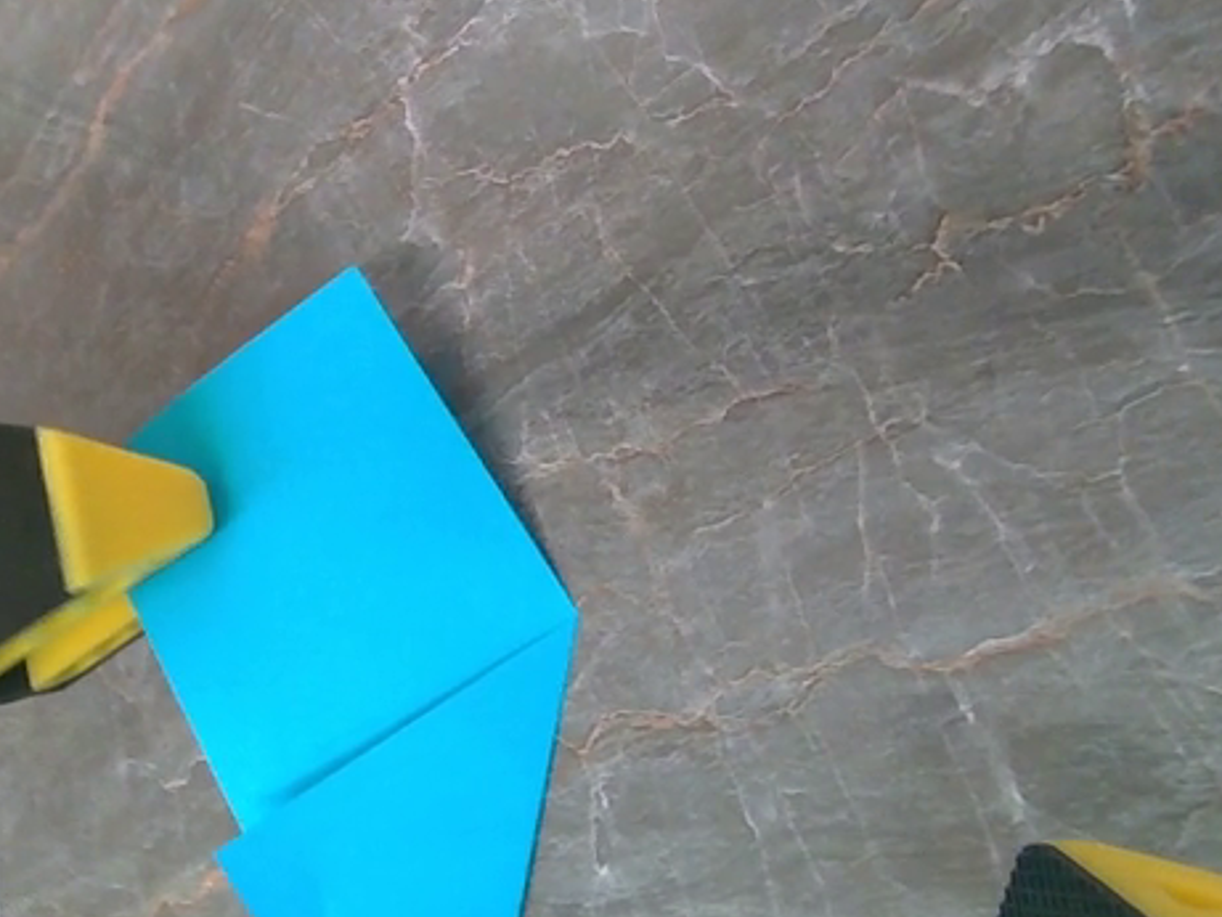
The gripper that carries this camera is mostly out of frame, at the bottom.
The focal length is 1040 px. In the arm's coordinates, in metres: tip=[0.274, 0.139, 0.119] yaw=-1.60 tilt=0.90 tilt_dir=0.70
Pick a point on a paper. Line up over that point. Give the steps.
Paper: at (367, 634)
Going straight down, the gripper lands at: (902, 783)
Error right in the image ≈ -0.111 m
Error up in the image ≈ 0.027 m
Image right, in the arm's axes = (cos(yaw), sin(yaw)) = (cos(-1.60), sin(-1.60)) = (-0.029, -1.000)
Image up, in the arm's axes = (-sin(yaw), cos(yaw)) = (1.000, -0.029)
Move = error right * image right + error up * image up = -0.111 * (-0.029, -1.000) + 0.027 * (1.000, -0.029) = (0.030, 0.110) m
New position = tip + move = (0.274, 0.139) + (0.030, 0.110) = (0.304, 0.249) m
Distance to move = sqrt(0.030^2 + 0.110^2) = 0.114 m
Lined up before moving (within 0.02 m)? 0.114 >= 0.02, so no
